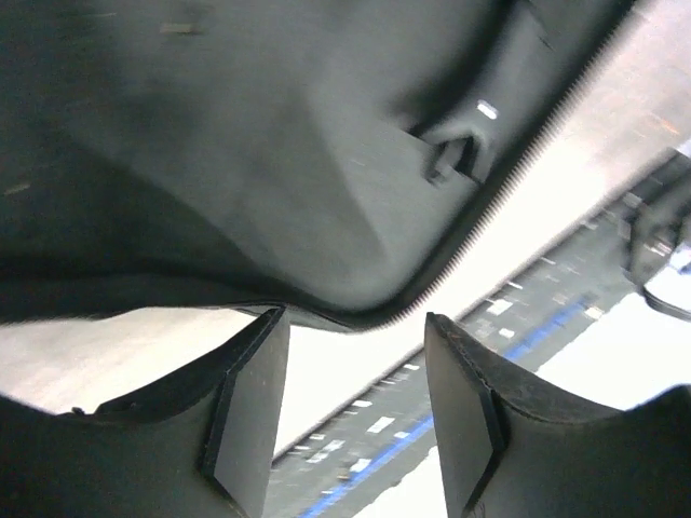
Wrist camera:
Prompt: From the spot at (160,194), how far is the spot at (78,235)?
1: 0.9 inches 2: 2.1 inches 3: 1.4 inches 4: 3.2 inches
Response: 1

Prompt: Where along the depth axis is the spot at (78,235), counting from the camera?
1: 7.5 inches 2: 4.8 inches
Response: 2

Prompt: The spot at (166,131) is how far from the camera?
1: 4.6 inches 2: 9.2 inches
Response: 1

